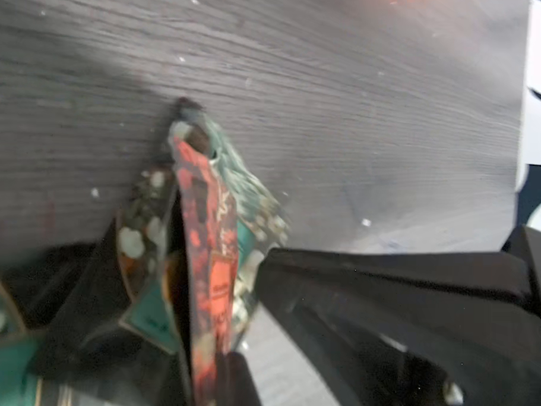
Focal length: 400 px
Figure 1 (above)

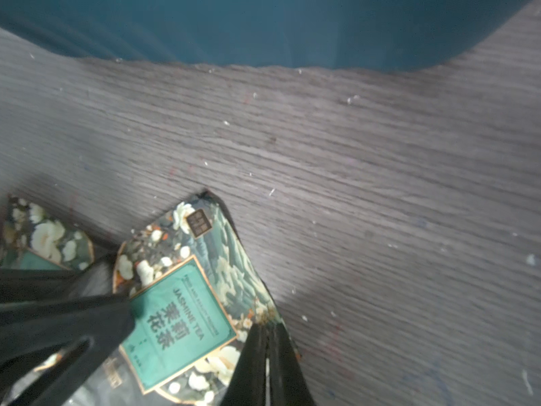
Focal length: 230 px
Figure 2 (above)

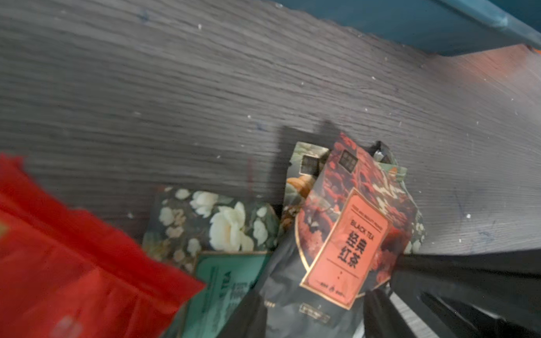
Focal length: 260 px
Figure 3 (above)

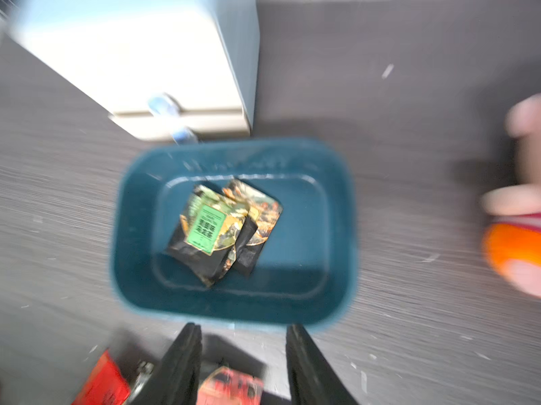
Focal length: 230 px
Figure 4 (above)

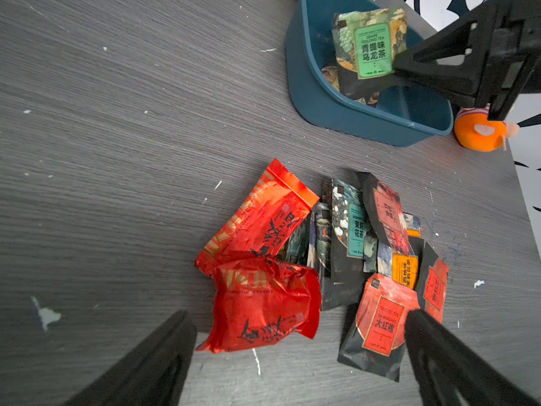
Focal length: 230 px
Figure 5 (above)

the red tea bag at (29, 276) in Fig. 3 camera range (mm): 69
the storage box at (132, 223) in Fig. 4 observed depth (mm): 246
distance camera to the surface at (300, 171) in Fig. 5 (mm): 248
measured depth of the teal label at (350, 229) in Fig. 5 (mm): 212
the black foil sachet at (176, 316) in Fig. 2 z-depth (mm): 100
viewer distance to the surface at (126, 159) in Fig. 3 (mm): 99
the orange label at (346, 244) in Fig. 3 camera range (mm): 123
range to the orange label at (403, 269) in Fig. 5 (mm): 241
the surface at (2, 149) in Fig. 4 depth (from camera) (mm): 347
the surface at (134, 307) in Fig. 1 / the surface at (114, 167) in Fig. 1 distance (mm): 38
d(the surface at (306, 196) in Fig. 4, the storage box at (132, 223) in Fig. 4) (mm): 203
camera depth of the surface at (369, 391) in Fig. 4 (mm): 235
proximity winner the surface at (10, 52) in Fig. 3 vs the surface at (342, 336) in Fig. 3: surface at (10, 52) in Fig. 3
